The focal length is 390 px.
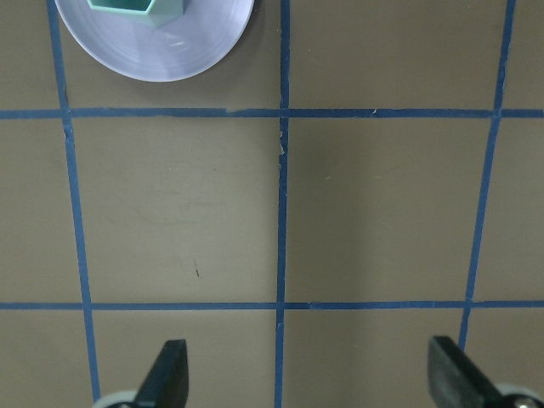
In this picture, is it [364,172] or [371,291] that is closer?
[364,172]

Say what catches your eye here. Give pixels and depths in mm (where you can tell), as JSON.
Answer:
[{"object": "plate", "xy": [161, 52], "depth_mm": 415}, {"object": "cup", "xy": [136, 8]}]

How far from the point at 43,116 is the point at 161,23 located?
17.0 cm

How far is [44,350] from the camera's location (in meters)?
0.511

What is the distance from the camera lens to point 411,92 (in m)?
0.439

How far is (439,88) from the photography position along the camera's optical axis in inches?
17.27

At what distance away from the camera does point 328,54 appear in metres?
0.427

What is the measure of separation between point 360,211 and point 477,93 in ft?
0.605

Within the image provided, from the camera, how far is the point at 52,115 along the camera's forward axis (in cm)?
43.6

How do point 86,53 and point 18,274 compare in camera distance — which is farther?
point 18,274

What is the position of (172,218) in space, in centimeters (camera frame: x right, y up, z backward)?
(-12.2, -1.5, -47.0)

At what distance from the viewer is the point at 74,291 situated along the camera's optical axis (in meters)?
0.491

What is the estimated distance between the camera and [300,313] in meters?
0.506

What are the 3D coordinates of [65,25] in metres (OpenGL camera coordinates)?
(-0.219, 0.190, -0.413)

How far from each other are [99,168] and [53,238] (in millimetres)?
106

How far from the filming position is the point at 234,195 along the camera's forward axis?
1.526ft

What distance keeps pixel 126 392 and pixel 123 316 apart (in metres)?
0.114

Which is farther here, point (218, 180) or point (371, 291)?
point (371, 291)
